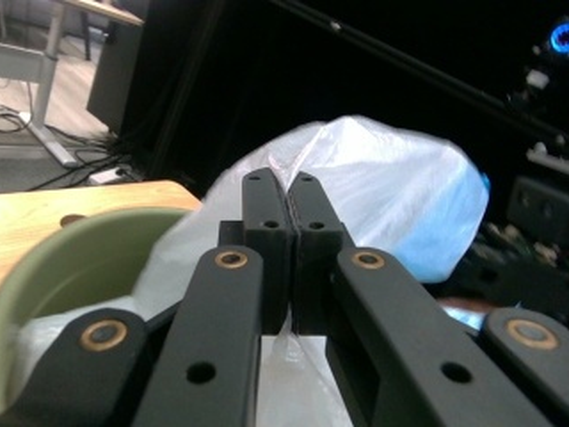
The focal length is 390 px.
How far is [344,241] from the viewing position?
0.290 feet

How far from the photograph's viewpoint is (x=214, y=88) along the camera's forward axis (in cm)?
156.3

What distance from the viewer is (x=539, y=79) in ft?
3.278

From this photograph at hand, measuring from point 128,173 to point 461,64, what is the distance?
1.490m

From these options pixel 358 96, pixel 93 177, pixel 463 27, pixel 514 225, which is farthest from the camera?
pixel 93 177

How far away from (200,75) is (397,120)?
2.565ft

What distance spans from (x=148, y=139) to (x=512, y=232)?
1774mm

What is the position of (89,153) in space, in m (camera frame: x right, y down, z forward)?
(-0.992, -0.304, 1.885)

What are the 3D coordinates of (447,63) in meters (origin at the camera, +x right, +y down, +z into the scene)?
(0.450, -0.420, 1.109)

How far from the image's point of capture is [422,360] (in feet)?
0.174

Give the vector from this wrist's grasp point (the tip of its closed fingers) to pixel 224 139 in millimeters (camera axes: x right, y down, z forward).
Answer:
(-264, -324, 1593)

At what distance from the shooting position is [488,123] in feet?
3.415

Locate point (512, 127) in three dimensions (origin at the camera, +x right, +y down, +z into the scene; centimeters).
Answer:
(56.8, -21.6, 100.6)

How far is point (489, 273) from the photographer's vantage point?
0.216 metres

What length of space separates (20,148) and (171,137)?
2.337 feet

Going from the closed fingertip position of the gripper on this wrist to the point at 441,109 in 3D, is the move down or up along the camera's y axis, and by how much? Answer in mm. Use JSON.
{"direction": "up", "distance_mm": 284}

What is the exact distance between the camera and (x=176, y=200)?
2.194 feet

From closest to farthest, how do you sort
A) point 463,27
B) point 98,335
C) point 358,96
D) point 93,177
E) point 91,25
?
point 98,335, point 463,27, point 358,96, point 93,177, point 91,25

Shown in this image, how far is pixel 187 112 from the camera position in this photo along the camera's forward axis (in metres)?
1.560

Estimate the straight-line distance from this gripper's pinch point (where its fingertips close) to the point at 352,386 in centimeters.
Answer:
5.4

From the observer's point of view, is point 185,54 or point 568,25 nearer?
point 568,25

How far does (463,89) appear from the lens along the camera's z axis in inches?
41.07

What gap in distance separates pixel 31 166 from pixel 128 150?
1.539 feet

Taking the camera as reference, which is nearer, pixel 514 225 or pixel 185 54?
pixel 514 225

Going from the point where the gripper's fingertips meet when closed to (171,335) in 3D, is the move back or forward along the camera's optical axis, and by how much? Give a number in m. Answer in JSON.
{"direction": "back", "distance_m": 0.052}

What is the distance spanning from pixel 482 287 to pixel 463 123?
3.218ft

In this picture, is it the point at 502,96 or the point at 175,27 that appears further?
the point at 175,27
